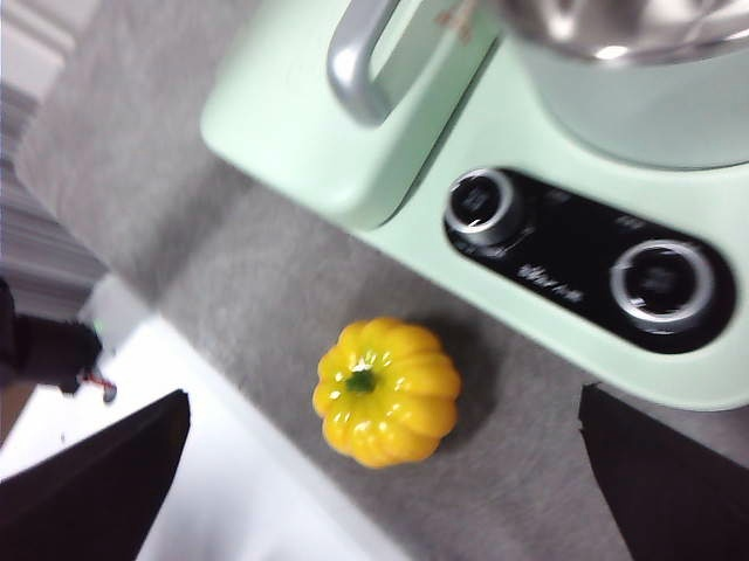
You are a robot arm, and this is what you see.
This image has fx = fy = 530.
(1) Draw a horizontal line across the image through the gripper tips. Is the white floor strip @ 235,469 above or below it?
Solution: below
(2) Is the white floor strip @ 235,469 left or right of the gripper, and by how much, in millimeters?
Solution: 105mm to the left
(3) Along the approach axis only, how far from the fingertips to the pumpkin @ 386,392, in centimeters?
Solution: 12.7cm
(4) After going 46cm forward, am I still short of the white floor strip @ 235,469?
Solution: nope
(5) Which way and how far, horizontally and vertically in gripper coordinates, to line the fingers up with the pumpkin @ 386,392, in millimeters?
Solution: 1mm to the right / 80mm down
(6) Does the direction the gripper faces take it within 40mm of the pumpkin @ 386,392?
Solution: nope
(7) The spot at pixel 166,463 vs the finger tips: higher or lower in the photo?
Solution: lower
